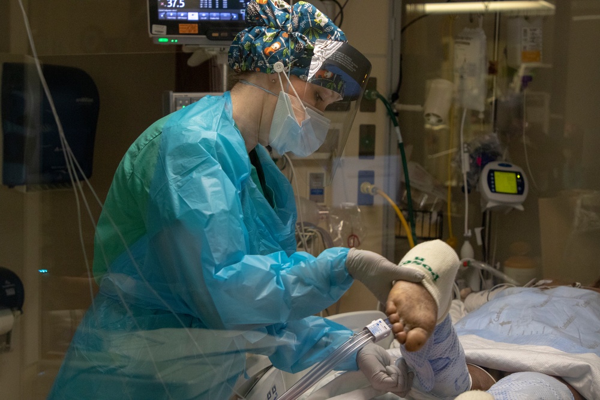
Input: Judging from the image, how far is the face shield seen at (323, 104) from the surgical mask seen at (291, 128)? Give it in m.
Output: 0.09 meters
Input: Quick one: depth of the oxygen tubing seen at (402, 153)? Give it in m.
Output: 2.70 meters
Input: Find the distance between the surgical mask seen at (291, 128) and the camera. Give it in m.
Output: 1.76 meters
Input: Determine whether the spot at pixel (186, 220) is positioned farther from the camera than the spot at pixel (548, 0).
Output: no
